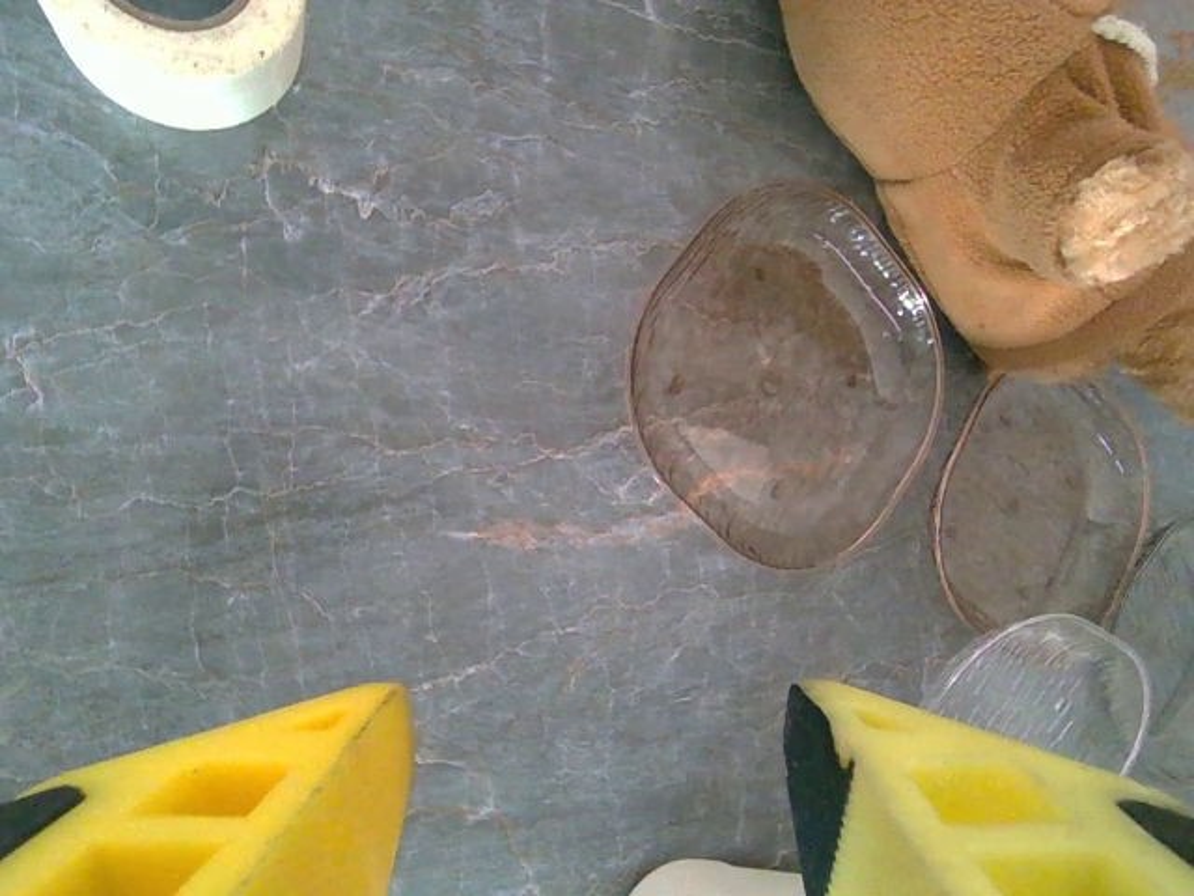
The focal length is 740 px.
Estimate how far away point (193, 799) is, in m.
0.071
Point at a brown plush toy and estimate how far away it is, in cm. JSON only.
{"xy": [1013, 135], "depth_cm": 24.2}
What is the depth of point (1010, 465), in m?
0.368
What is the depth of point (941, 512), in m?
0.349
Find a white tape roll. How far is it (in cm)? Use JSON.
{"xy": [213, 73], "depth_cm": 19.2}
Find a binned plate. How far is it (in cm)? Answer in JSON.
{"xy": [786, 378], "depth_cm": 31.1}
